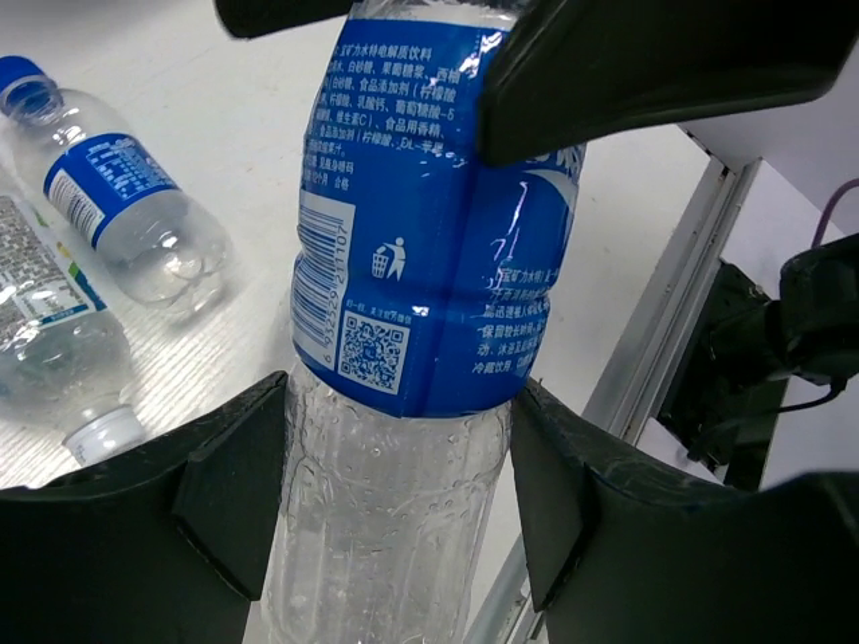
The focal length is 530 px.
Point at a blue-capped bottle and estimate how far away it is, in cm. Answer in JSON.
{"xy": [427, 264], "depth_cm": 9.6}
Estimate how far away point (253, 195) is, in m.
0.355
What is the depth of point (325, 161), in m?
0.101
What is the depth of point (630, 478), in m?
0.076
